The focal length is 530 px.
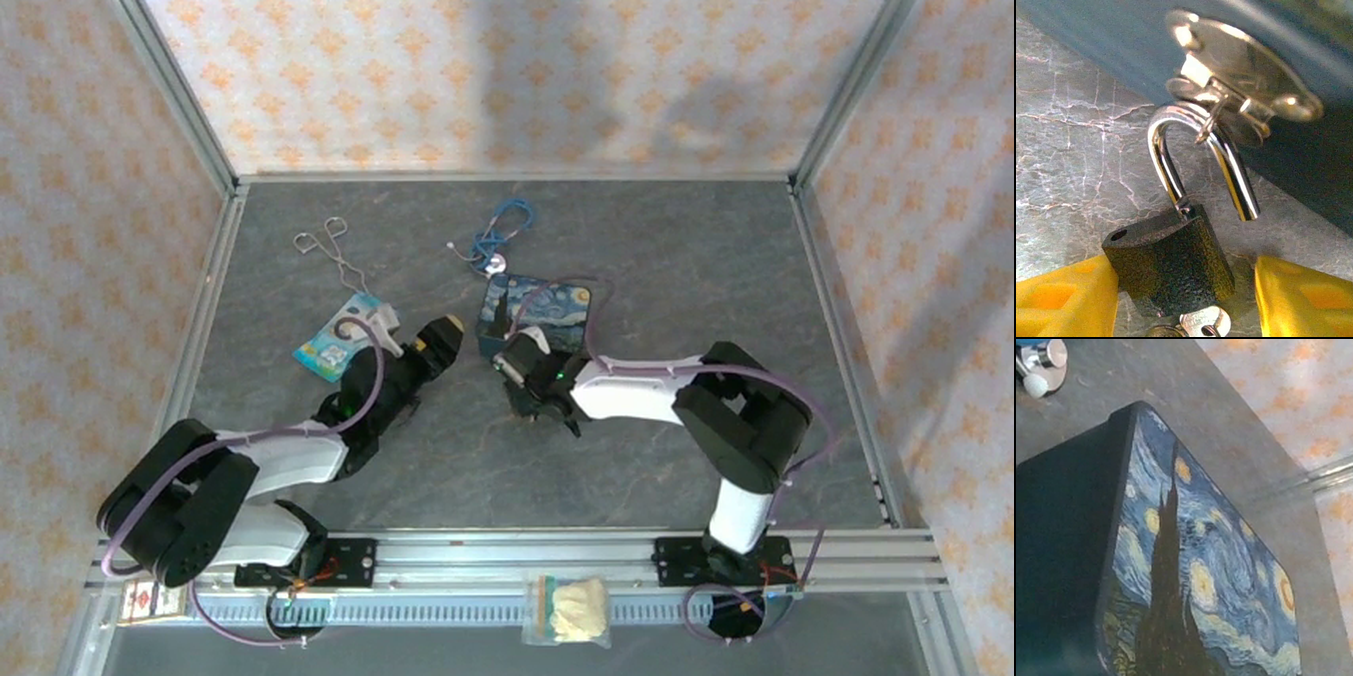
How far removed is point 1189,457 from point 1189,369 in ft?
0.975

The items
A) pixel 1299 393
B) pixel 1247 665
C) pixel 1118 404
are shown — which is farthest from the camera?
pixel 1299 393

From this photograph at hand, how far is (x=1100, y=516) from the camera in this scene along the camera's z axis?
0.193 meters

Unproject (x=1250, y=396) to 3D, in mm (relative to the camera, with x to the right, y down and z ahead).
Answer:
(90, -153, 731)

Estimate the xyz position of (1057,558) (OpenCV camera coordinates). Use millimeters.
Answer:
(-46, 19, 192)

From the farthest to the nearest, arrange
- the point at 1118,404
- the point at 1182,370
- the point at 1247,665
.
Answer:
the point at 1182,370 → the point at 1118,404 → the point at 1247,665

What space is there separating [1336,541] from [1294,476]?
6.37 inches

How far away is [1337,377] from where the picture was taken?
0.718 m

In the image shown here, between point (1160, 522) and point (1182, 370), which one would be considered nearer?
point (1160, 522)

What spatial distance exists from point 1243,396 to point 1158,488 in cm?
53.4

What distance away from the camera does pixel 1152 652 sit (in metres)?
0.182

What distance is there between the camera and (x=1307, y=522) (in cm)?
76.0

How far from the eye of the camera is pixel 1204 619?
0.223 meters

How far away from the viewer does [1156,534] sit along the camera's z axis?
0.210 m

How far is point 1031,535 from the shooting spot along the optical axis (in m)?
0.213

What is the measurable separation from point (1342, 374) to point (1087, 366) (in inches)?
18.10

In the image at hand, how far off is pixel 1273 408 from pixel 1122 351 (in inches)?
15.35

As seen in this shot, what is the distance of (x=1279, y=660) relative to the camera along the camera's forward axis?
11.05 inches

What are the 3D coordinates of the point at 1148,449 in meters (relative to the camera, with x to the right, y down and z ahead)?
(-0.016, -0.025, 0.226)

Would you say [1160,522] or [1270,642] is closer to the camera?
[1160,522]

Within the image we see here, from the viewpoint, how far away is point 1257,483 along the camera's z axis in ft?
2.000

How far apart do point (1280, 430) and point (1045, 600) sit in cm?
66.7

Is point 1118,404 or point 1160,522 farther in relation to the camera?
point 1118,404
